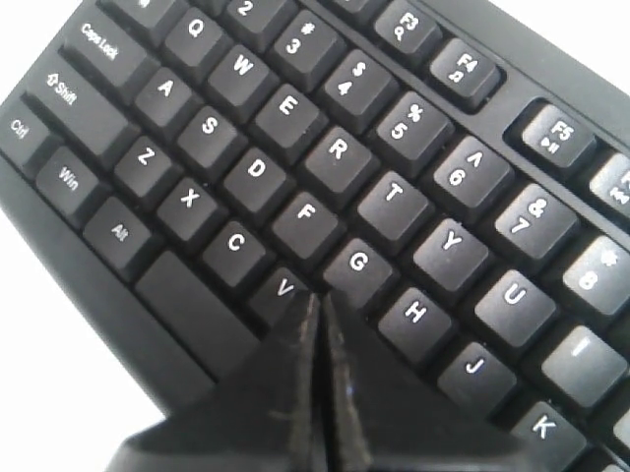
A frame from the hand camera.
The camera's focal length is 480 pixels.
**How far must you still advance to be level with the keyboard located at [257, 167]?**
Roughly 0.031 meters ahead of the tips.

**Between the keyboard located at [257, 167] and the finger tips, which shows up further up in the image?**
The keyboard located at [257, 167] is further up in the image.

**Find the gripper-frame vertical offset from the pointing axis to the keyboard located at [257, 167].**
It's 0.039 meters up.

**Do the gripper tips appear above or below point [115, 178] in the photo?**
In the photo, the gripper tips are below point [115, 178].

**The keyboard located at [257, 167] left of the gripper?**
yes

